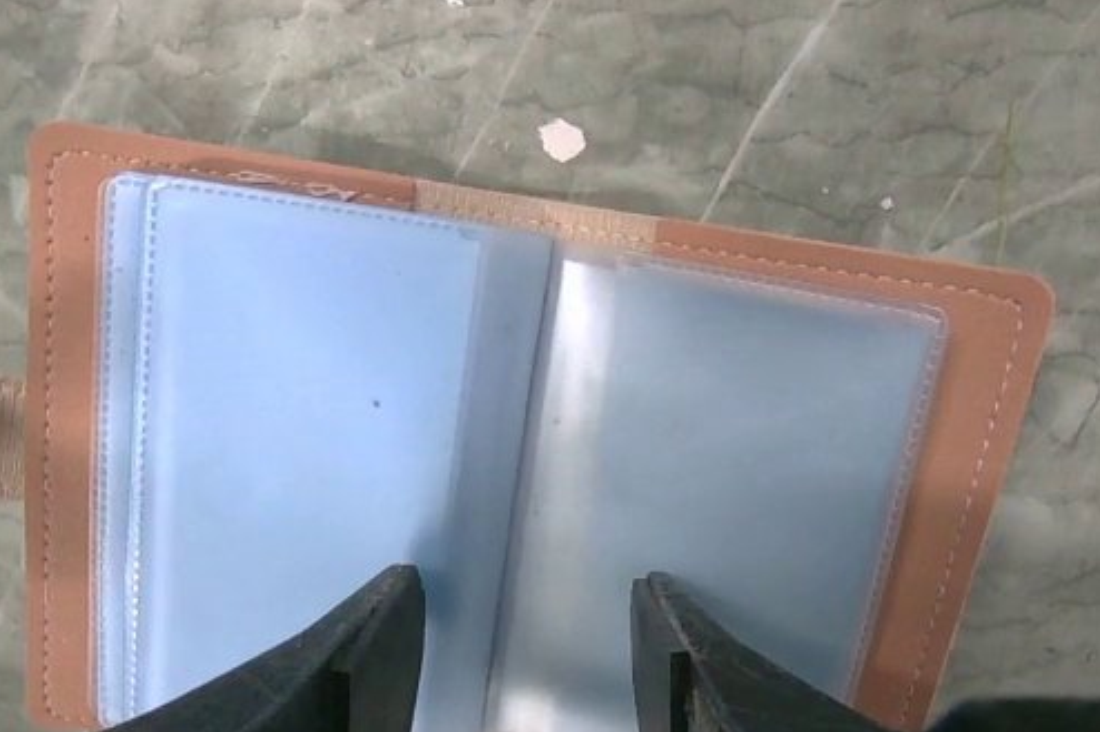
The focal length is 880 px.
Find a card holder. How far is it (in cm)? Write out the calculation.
Location: (348, 390)
Endpoints: (98, 443), (891, 545)
Size in pixels = √((891 − 98)² + (545 − 443)²) = 800 px
Real size ≈ 13.7 cm
Depth = focal length × real size / size in pixels = 880 × 13.7 / 800 = 15.1 cm
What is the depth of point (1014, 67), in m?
0.139
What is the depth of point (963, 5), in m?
0.137
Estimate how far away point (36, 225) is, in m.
0.146
